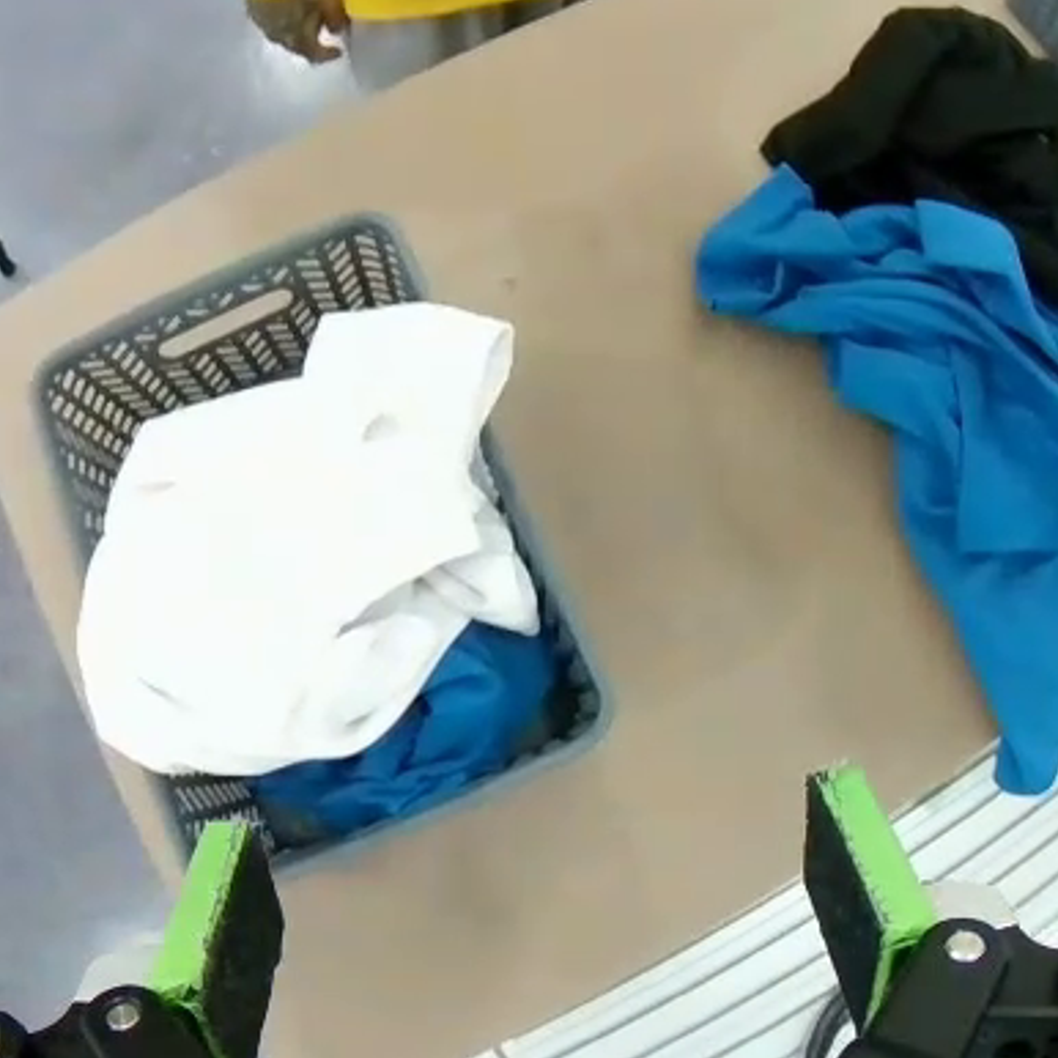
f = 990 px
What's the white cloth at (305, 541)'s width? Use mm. 200
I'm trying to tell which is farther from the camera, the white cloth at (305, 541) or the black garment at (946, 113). black garment
